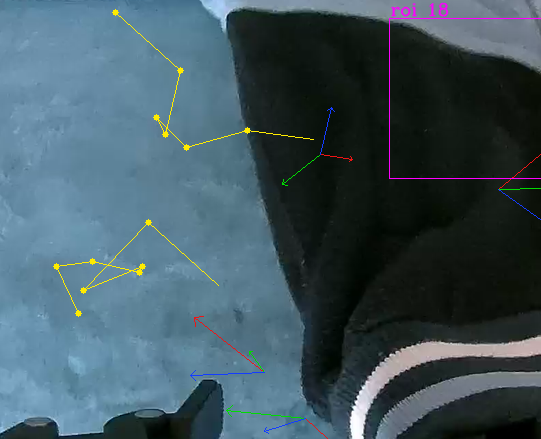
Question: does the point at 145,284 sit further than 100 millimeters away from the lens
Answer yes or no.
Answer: Yes

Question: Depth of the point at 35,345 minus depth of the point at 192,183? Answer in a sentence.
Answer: Depth difference is -36 millimeters.

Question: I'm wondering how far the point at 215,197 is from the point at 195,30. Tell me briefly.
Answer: Close to 113 millimeters.

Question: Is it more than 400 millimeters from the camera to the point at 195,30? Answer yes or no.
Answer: No

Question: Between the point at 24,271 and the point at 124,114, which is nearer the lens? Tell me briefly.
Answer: Closer: the point at 24,271

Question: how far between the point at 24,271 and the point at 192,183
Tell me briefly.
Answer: About 94 millimeters, straight-line.

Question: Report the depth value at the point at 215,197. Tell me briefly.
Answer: Estimated at 250 millimeters.

